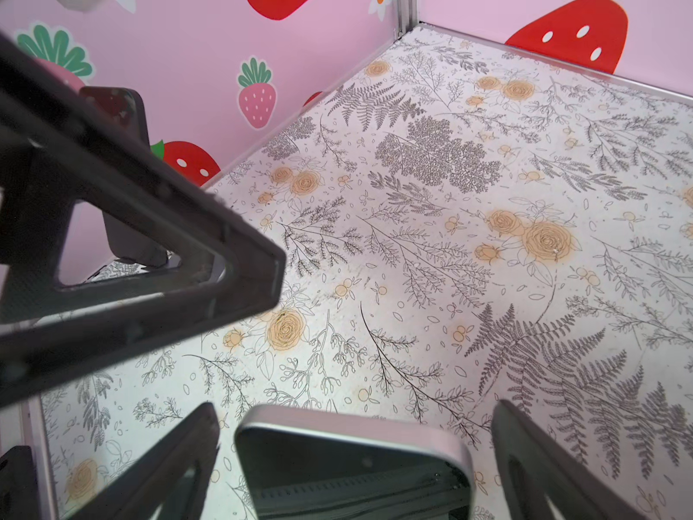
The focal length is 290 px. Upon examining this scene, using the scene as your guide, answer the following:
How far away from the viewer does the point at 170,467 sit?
7.4 cm

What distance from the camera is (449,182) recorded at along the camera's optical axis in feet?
1.085

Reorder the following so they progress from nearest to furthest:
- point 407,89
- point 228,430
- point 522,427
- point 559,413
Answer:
point 522,427 → point 559,413 → point 228,430 → point 407,89

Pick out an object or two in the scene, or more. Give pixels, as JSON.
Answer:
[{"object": "phone", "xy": [349, 464]}]

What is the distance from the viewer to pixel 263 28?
0.417 metres

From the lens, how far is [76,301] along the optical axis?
0.128m

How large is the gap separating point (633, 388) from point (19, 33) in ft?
1.992

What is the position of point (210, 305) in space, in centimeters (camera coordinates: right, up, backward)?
(-3.0, -0.9, -6.6)

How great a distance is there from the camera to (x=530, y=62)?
394mm

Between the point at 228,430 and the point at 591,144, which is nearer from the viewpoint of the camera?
the point at 228,430

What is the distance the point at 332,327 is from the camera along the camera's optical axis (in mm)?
282

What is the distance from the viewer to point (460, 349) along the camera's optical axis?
24.7 centimetres

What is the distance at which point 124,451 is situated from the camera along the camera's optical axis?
274 mm

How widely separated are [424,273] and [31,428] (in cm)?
41.9

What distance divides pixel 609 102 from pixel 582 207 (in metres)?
0.159

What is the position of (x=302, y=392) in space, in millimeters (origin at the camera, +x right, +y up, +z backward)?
(-38, -109, -260)

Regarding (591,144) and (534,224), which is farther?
(591,144)

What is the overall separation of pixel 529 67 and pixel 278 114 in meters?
0.390
